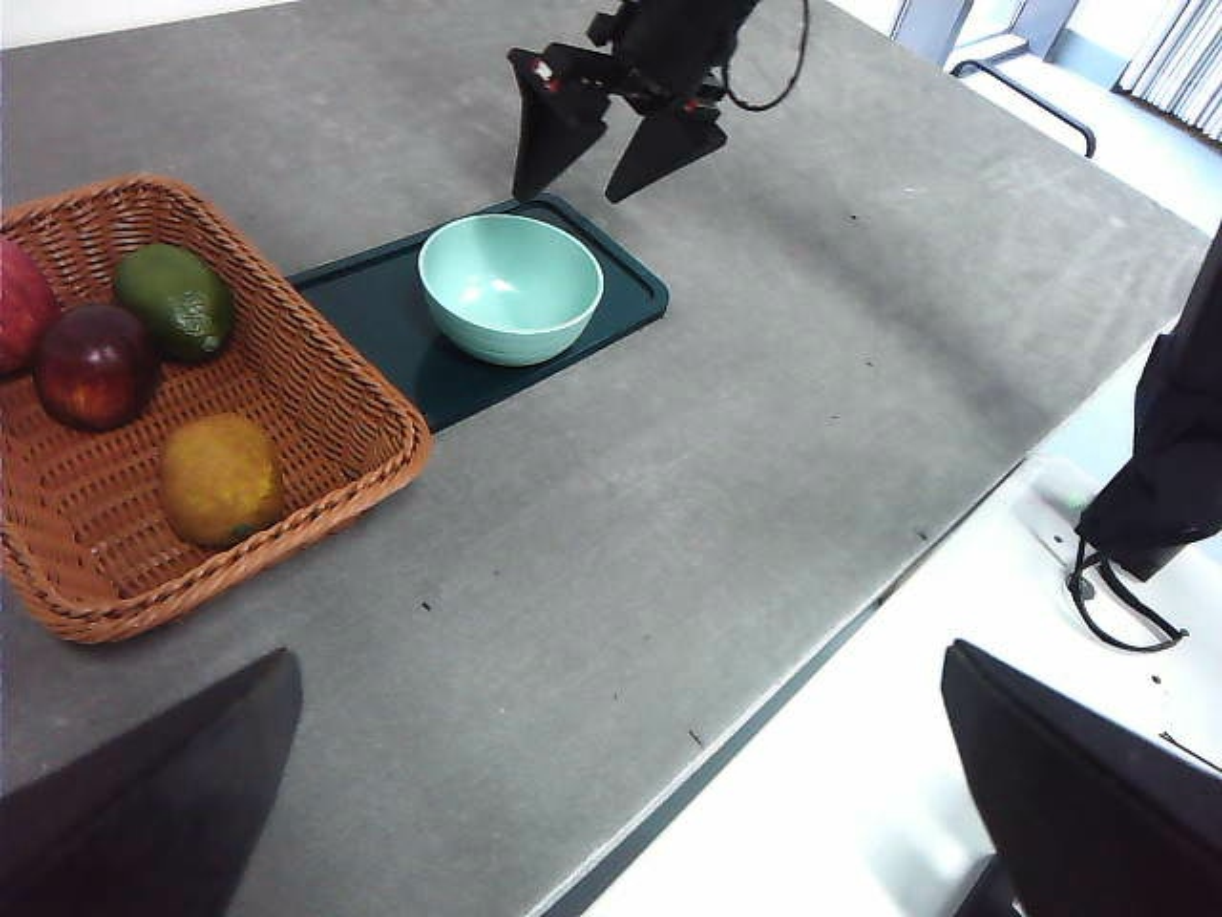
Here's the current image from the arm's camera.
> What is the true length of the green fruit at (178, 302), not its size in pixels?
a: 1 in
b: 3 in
b: 3 in
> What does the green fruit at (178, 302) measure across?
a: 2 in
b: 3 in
a: 2 in
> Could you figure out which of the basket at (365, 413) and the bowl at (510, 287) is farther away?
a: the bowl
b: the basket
a: the bowl
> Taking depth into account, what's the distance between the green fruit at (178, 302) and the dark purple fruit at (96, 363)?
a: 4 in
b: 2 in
b: 2 in
